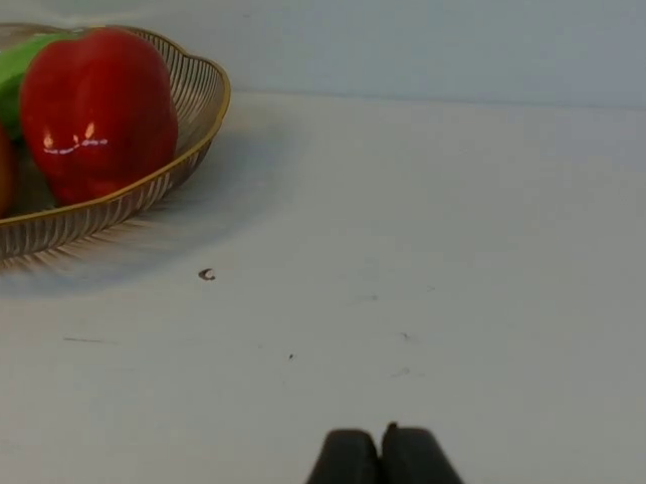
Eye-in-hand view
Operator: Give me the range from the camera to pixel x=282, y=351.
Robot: Depth: 36.2 centimeters.
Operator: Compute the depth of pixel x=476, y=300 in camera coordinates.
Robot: Roughly 38.3 centimeters.
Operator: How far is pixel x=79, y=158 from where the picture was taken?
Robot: Roughly 42.5 centimeters from the viewpoint.
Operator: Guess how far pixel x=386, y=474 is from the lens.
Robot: Roughly 10.0 centimeters.
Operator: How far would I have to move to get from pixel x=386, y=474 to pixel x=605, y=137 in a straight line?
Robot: About 44.0 centimeters, straight-line.
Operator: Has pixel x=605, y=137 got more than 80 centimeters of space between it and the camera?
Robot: nope
